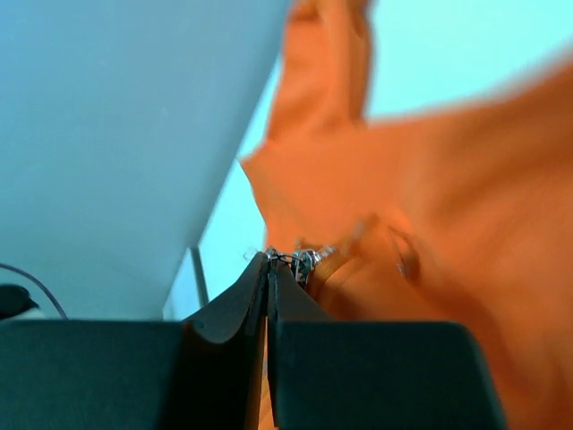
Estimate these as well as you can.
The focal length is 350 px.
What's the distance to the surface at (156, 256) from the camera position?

30.3 in.

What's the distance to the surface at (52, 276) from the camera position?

28.4 in.

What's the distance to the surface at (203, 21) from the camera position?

20.0 in.

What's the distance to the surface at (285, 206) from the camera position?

14.6 in.

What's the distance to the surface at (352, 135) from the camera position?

11.9 in.

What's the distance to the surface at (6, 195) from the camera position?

23.1 in.

